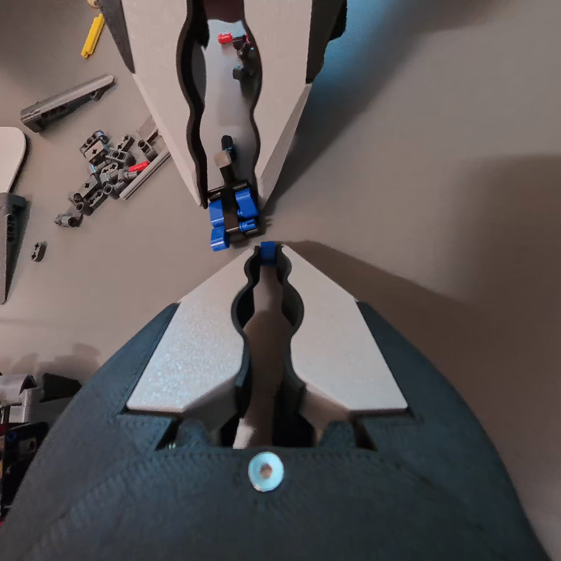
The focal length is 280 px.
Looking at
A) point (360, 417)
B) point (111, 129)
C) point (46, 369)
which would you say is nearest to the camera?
point (360, 417)

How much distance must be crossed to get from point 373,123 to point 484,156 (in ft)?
0.186

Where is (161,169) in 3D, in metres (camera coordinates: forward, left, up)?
(0.189, 0.083, 0.077)

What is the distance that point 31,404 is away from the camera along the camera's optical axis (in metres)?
0.140

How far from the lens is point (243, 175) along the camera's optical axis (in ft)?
0.563

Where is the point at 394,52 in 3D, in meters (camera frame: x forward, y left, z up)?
(0.161, -0.065, 0.131)

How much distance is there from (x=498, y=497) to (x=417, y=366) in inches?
1.11

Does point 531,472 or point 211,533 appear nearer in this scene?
point 211,533

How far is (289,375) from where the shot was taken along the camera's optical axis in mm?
72

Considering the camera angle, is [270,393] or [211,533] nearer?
[211,533]

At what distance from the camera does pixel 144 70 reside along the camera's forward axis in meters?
0.111

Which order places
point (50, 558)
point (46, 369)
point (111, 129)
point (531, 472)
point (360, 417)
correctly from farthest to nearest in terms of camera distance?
point (111, 129)
point (46, 369)
point (531, 472)
point (360, 417)
point (50, 558)

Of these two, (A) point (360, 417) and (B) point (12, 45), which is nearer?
(A) point (360, 417)

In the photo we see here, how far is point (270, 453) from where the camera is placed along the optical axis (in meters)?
0.052

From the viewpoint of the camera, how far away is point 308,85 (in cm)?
11.3

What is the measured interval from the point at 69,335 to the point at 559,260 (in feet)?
0.878

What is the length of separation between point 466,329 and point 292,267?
81 mm

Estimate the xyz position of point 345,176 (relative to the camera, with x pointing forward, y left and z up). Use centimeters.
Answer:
(15.4, -3.5, 5.7)

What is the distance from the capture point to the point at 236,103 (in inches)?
7.24

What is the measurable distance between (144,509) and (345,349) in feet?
0.182

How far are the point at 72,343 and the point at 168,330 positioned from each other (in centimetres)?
14.4

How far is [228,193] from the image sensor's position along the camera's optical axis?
6.00 inches

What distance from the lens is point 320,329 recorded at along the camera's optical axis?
0.085 meters
